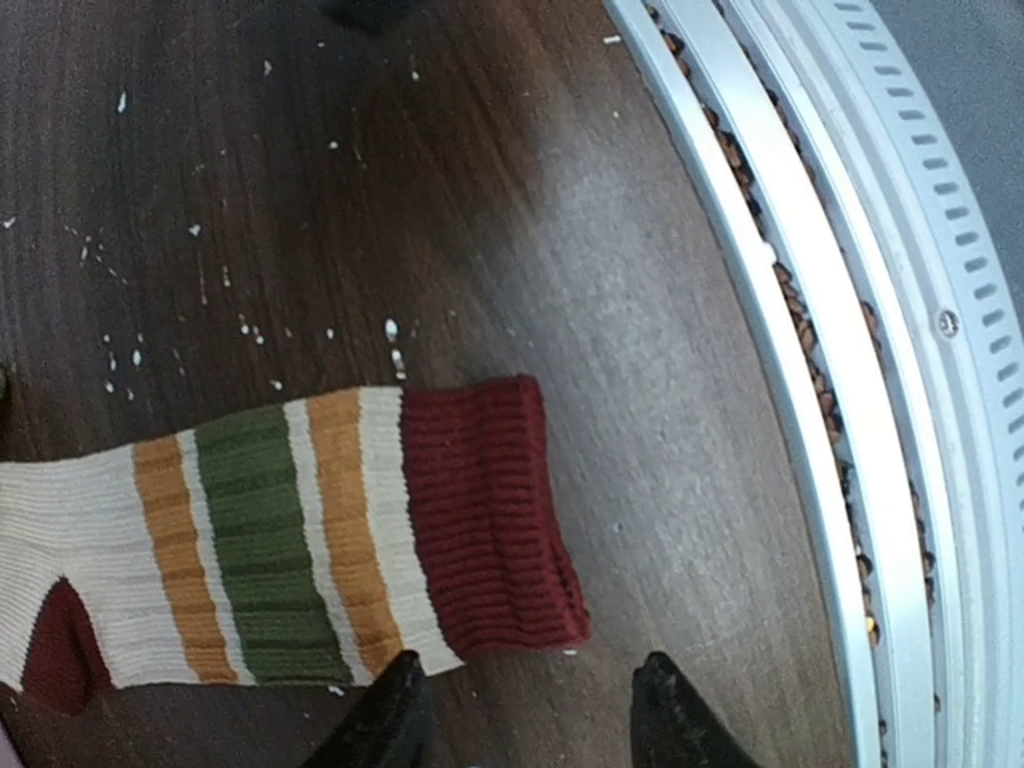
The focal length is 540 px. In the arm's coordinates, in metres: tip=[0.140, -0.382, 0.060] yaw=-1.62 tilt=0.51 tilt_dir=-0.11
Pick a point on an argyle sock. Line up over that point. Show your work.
Argyle sock: at (304, 540)
Spot straight below the gripper: (527, 622)
Gap right in the picture ≈ -0.061 m
Gap up in the picture ≈ 0.018 m
Picture right, in the arm's axes = (cos(yaw), sin(yaw)) = (cos(-1.62), sin(-1.62)) = (-0.049, -0.999)
Picture up, in the arm's axes = (-sin(yaw), cos(yaw)) = (0.999, -0.049)
Move = gap right * picture right + gap up * picture up = -0.061 * (-0.049, -0.999) + 0.018 * (0.999, -0.049) = (0.021, 0.060) m
Goal = tip + move = (0.140, -0.382) + (0.021, 0.060) = (0.161, -0.322) m
Length of the move = sqrt(0.021^2 + 0.060^2) = 0.064 m
Lined up before moving (within 0.02 m)? 0.064 >= 0.02, so no
